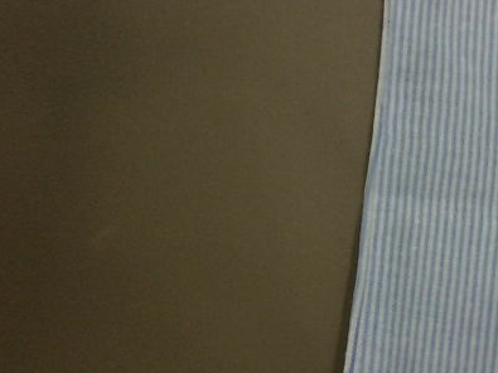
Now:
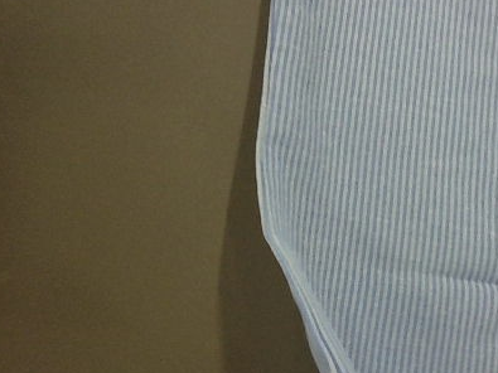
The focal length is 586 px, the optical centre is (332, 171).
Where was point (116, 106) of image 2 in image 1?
[223, 36]
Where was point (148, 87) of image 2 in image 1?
[256, 13]
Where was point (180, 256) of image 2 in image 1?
[306, 205]
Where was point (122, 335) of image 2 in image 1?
[248, 296]
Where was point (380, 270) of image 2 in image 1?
out of view
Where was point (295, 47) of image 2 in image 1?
out of view
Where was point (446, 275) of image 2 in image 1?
out of view
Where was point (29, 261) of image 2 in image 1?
[139, 215]
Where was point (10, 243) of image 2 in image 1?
[117, 195]
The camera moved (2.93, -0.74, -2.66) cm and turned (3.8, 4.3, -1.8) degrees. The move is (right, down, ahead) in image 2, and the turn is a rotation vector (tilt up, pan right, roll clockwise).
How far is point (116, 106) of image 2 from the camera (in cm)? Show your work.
Same point in image 1: (223, 36)
Lens distortion: small
Without the rotation = (223, 36) rotated by (-3.8, -4.3, 1.8) degrees = (182, 70)
Shift in x = 182 - 116 = 66 px
Pixels from centre = 182 - 332 = -150 px
Depth = (focal length * move right - pixels from centre * move ahead) / shift = (586 * 2.93 - (-150) * (-2.66)) / 66 = (1716.98 - 399) / 66 = 1317.98 / 66 = 20.0 cm
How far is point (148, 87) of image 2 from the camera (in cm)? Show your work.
Same point in image 1: (256, 13)
Lens distortion: small
Without the rotation = (256, 13) rotated by (-3.8, -4.3, 1.8) degrees = (217, 49)
Shift in x = 217 - 148 = 69 px
Pixels from centre = 217 - 332 = -115 px
Depth = (focal length * move right - pixels from centre * move ahead) / shift = (586 * 2.93 - (-115) * (-2.66)) / 69 = (1716.98 - 305.9) / 69 = 1411.08 / 69 = 20.5 cm
